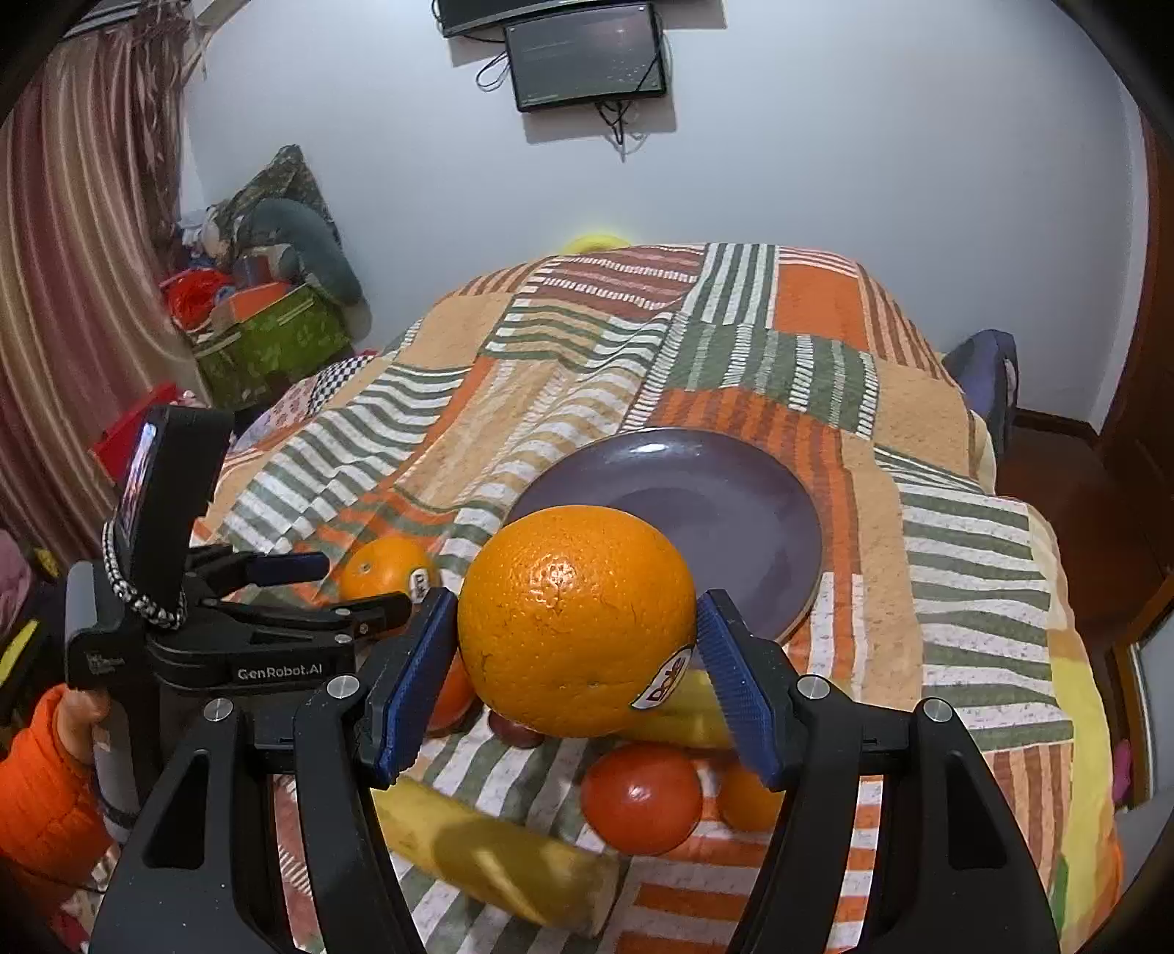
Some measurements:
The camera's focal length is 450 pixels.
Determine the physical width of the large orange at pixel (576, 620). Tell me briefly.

6.0 cm or so.

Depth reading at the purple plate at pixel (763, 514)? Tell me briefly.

It's 26.2 cm away.

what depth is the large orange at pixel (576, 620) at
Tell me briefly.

The large orange at pixel (576, 620) sits about 10.0 cm away.

